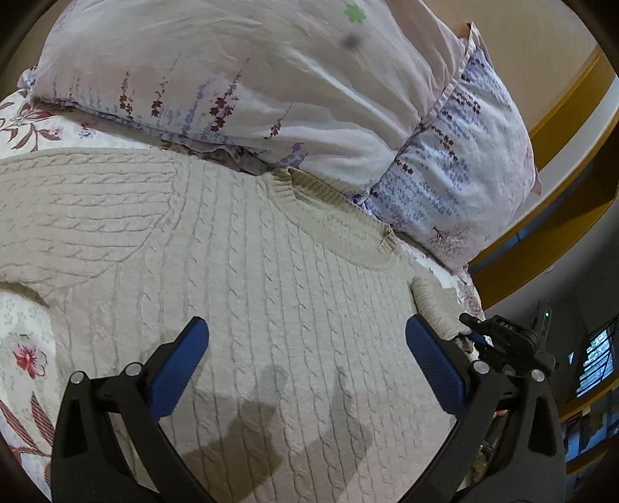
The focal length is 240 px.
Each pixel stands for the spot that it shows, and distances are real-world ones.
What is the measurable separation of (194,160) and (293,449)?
248 millimetres

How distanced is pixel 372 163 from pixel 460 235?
0.29 meters

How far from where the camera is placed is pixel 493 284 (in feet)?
4.59

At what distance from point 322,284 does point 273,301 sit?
59 millimetres

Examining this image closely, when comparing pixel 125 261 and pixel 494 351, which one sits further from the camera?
pixel 494 351

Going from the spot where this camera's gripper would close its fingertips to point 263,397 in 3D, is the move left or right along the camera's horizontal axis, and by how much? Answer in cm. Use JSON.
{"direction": "left", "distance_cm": 2.7}

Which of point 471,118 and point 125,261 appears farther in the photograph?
point 471,118

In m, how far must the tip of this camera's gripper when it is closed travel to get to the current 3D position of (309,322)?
0.05

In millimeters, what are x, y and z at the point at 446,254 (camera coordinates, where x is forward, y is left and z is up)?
(461, -304, -3)

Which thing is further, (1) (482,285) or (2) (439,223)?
(1) (482,285)

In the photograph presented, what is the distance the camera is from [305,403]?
0.14 meters

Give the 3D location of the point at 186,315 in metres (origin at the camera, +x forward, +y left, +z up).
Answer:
(0.126, 0.073, -0.038)

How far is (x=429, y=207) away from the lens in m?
0.36

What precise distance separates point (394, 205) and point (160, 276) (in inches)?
13.23

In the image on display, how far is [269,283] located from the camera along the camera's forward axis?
7.08 inches

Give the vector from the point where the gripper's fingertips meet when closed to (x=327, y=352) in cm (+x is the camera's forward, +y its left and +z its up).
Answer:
(4.3, -1.6, -4.2)

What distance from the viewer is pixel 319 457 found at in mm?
114

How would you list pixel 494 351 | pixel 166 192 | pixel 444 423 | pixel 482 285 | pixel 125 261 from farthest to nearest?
pixel 482 285 > pixel 494 351 > pixel 444 423 > pixel 166 192 > pixel 125 261

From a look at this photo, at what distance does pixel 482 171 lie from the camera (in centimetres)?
32.2

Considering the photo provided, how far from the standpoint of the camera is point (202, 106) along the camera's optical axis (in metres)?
0.17

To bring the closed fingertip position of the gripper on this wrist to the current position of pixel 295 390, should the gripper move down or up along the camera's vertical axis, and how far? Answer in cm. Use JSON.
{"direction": "down", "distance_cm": 5.6}

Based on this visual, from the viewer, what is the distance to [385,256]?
12.62 inches

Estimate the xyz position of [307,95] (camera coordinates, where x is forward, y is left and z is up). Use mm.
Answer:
(187, 1, 147)

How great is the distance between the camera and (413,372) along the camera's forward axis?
0.718ft

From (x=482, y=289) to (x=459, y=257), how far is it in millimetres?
1450

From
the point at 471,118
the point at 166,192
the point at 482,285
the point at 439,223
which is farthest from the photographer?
the point at 482,285

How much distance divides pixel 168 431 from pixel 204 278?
4.00 inches
